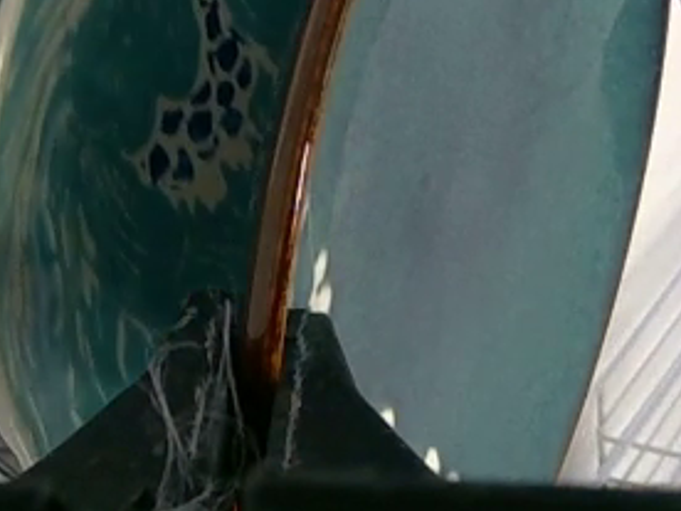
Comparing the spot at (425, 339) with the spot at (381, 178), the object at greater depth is the spot at (425, 339).
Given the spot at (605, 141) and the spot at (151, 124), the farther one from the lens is the spot at (605, 141).
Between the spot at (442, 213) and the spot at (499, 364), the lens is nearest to the spot at (442, 213).
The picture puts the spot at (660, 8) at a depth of 26.5 cm.
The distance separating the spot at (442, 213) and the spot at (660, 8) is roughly 10.4 cm.
